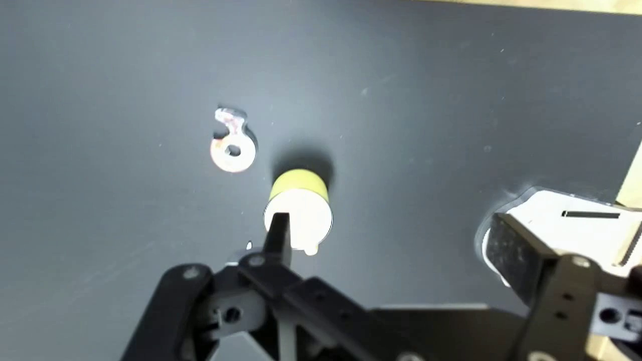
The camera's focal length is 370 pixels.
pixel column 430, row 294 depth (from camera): 26.9 in.
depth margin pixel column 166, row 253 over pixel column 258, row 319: 19.8 in.
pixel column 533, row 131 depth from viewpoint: 21.8 in.
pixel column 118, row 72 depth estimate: 19.4 in.
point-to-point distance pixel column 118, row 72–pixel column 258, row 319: 19.4 in.
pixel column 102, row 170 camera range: 21.7 in.
